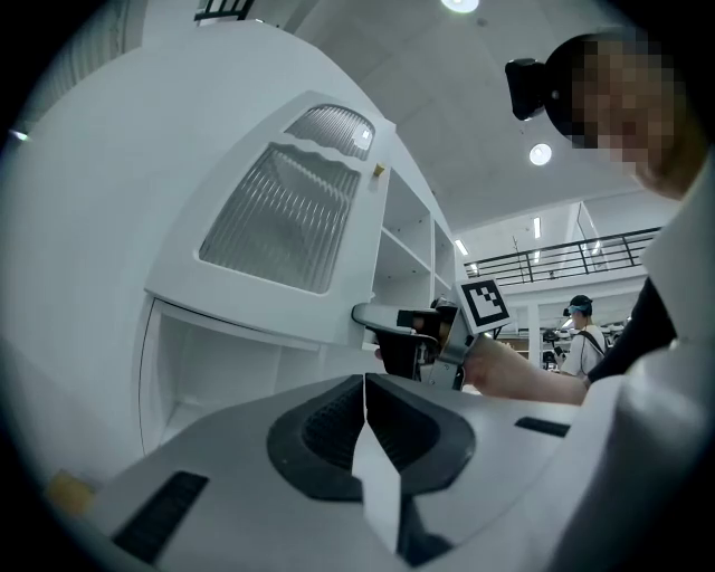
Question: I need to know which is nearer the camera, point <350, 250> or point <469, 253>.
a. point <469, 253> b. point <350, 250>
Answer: b

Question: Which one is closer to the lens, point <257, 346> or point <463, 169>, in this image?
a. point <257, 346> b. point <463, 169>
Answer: a

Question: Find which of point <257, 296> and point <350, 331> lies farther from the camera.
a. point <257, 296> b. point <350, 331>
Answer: b

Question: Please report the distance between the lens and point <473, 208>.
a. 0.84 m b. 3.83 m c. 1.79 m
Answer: b

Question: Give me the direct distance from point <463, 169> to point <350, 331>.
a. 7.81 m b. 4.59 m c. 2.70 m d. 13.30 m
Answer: b

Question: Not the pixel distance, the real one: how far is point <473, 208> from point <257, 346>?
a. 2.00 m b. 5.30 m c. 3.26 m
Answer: b

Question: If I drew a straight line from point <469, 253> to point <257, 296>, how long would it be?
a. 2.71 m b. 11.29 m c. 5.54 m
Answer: c

